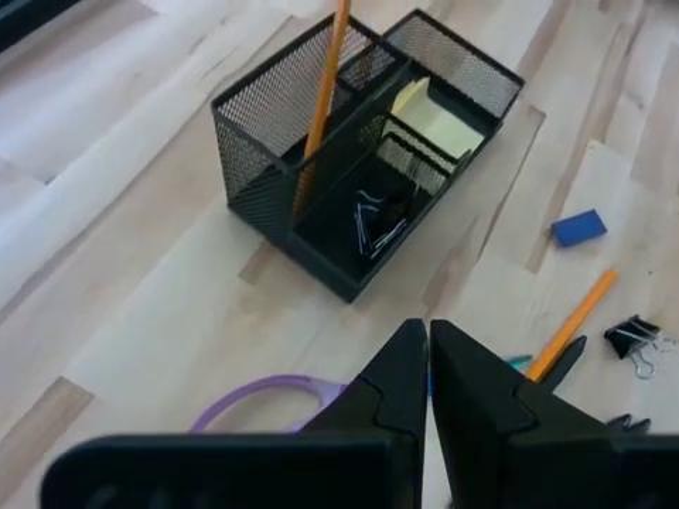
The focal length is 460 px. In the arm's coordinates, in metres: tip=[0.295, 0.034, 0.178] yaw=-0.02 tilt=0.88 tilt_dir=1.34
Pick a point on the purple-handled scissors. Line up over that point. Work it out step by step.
Purple-handled scissors: at (324, 389)
Where the gripper would land: (332, 438)
Offset right in the picture ≈ -0.007 m
Offset up in the picture ≈ 0.027 m
Picture right, in the arm's axes = (cos(yaw), sin(yaw)) = (cos(-0.02), sin(-0.02)) = (1.000, -0.020)
Picture up, in the arm's axes = (-sin(yaw), cos(yaw)) = (0.020, 1.000)
Move = offset right * picture right + offset up * picture up = -0.007 * (1.000, -0.020) + 0.027 * (0.020, 1.000) = (-0.006, 0.027) m
New position = tip + move = (0.295, 0.034) + (-0.006, 0.027) = (0.289, 0.061) m
Length of the move = sqrt((-0.006)^2 + 0.027^2) = 0.028 m
Already lined up (within 0.02 m)? 0.028 >= 0.02, so no
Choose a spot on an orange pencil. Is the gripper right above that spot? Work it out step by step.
Orange pencil: at (576, 318)
Where the gripper would land: (332, 438)
Offset right in the picture ≈ 0.164 m
Offset up in the picture ≈ 0.082 m
Picture right, in the arm's axes = (cos(yaw), sin(yaw)) = (cos(-0.02), sin(-0.02)) = (1.000, -0.020)
Picture up, in the arm's axes = (-sin(yaw), cos(yaw)) = (0.020, 1.000)
Move = offset right * picture right + offset up * picture up = 0.164 * (1.000, -0.020) + 0.082 * (0.020, 1.000) = (0.166, 0.079) m
New position = tip + move = (0.295, 0.034) + (0.166, 0.079) = (0.461, 0.113) m
Length of the move = sqrt(0.166^2 + 0.079^2) = 0.184 m
Lined up (within 0.02 m)? 0.184 >= 0.02, so no
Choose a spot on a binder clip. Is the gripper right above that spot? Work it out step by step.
Binder clip: at (635, 334)
Where the gripper would land: (332, 438)
Offset right in the picture ≈ 0.207 m
Offset up in the picture ≈ 0.073 m
Picture right, in the arm's axes = (cos(yaw), sin(yaw)) = (cos(-0.02), sin(-0.02)) = (1.000, -0.020)
Picture up, in the arm's axes = (-sin(yaw), cos(yaw)) = (0.020, 1.000)
Move = offset right * picture right + offset up * picture up = 0.207 * (1.000, -0.020) + 0.073 * (0.020, 1.000) = (0.208, 0.069) m
New position = tip + move = (0.295, 0.034) + (0.208, 0.069) = (0.503, 0.103) m
Length of the move = sqrt(0.208^2 + 0.069^2) = 0.219 m
Lined up (within 0.02 m)? 0.219 >= 0.02, so no
